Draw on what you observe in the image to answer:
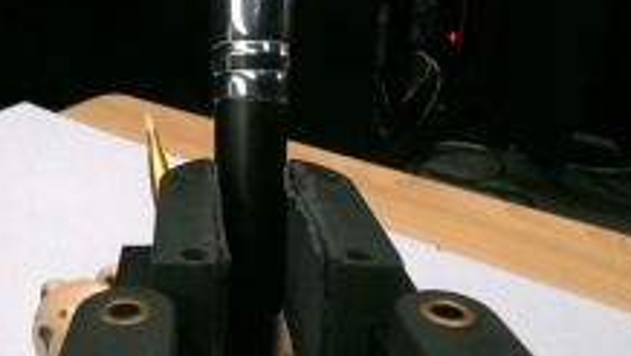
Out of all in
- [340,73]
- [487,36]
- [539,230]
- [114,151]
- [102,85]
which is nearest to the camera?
[539,230]

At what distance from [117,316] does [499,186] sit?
178.8 cm

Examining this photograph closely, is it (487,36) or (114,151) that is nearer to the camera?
(114,151)

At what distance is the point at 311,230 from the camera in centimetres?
8.4

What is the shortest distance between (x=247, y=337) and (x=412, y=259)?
0.251 metres

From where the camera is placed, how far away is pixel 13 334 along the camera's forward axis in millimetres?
276

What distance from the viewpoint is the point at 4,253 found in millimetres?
335

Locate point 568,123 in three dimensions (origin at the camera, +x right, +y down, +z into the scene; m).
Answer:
(0.578, -0.127, 1.607)

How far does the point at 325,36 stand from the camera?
4.839ft

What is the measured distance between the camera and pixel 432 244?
381mm

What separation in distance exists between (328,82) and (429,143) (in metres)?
0.512

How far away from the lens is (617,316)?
29.8 cm

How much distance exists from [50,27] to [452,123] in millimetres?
1199

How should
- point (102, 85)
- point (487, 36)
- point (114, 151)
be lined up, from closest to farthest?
point (114, 151) < point (102, 85) < point (487, 36)

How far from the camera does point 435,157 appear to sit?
1.931 m

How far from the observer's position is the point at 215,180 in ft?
0.298

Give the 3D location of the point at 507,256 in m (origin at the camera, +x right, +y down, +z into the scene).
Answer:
(0.104, 0.044, 0.372)

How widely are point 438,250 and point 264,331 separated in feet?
0.848

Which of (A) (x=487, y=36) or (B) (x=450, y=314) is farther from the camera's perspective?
(A) (x=487, y=36)

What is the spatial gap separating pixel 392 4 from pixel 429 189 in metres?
1.413

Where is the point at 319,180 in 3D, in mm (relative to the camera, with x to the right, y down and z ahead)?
(0, 0, 96)

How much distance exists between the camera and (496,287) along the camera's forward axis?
1.032 feet

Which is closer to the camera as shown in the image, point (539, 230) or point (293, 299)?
point (293, 299)
